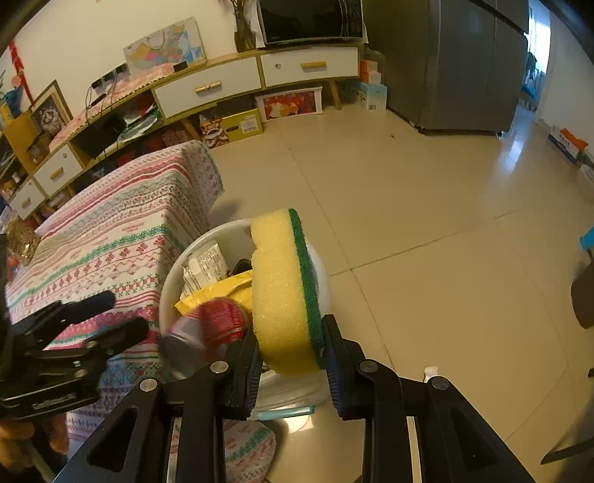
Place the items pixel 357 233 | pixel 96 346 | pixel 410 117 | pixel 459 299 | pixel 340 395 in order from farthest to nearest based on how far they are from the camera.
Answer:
pixel 410 117
pixel 357 233
pixel 459 299
pixel 96 346
pixel 340 395

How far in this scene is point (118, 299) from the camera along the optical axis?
0.714 feet

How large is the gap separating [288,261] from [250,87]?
1089 millimetres

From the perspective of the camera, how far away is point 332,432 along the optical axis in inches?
13.93

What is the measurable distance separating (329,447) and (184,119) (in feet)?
4.314

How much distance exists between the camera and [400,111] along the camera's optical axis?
1.046m

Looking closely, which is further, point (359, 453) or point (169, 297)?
point (359, 453)

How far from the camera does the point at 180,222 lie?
0.334m

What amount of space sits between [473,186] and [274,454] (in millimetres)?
1049

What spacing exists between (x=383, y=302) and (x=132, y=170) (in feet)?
2.043

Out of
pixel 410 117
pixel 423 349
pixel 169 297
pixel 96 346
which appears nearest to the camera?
pixel 96 346

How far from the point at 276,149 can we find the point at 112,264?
32.02 inches

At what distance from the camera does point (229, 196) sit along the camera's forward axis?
30.91 inches

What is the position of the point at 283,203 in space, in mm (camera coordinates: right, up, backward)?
(-42, 119, -737)

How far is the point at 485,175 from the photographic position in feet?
2.520

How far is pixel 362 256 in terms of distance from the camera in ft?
1.946

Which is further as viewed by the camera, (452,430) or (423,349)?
(423,349)

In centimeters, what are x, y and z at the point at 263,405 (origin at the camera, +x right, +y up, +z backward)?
(-5.1, -24.7, -30.0)

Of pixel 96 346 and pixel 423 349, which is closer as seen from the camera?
pixel 96 346

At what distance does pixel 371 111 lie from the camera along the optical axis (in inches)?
44.17

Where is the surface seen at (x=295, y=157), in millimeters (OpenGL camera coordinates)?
(-7, 323, -883)

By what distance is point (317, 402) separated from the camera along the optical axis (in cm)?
30.8

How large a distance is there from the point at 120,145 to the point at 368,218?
3.747 feet
